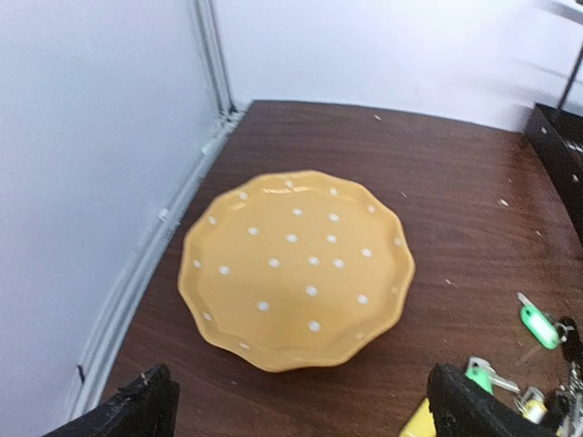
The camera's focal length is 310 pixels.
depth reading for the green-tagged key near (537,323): 21 cm
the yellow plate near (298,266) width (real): 19 cm
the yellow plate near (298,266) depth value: 26 cm
